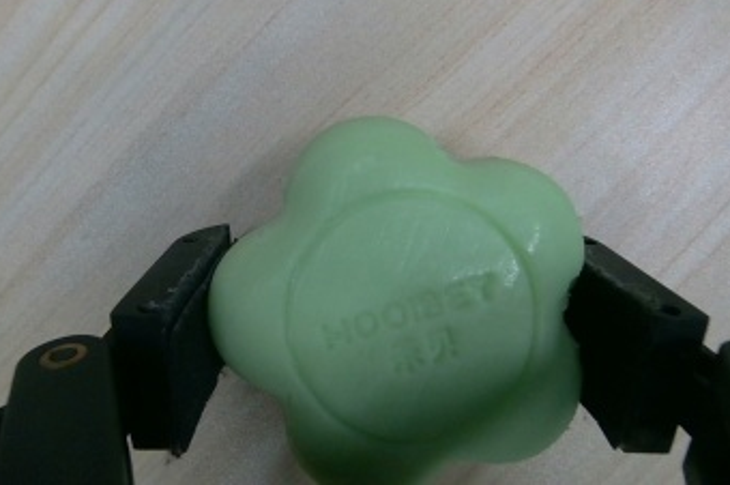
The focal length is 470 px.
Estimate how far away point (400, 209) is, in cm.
6.7
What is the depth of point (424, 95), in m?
0.105
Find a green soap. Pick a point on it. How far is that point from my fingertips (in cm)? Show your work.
Where the fingertips would meet: pixel (381, 258), depth ≈ 11.4 cm
Green soap: pixel (387, 299), depth ≈ 6.7 cm
Forward = object depth - fingertip depth = 6.7 - 11.4 = -4.7 cm
Right of the fingertips ≈ -0.3 cm
Down from the fingertips ≈ 0.3 cm
Straight-line distance = √(forward² + right² + down²) = √((-4.7)² + (-0.3)² + 0.3²) = 4.7 cm
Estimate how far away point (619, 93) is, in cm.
10.4
